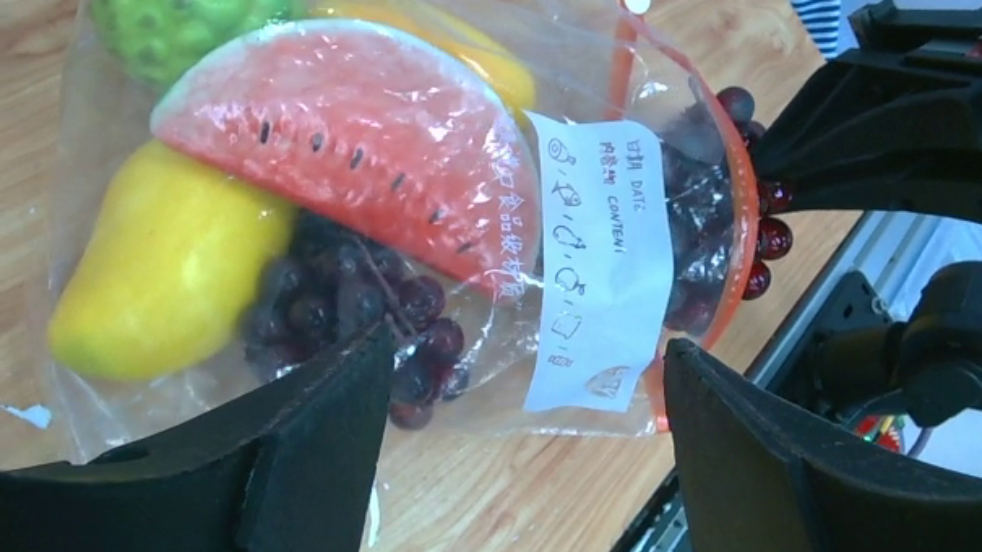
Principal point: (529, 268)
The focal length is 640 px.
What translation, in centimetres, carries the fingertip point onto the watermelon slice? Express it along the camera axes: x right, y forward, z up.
(-6.9, 8.9, 7.6)
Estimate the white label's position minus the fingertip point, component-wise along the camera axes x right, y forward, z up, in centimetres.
(3.1, 10.6, 4.2)
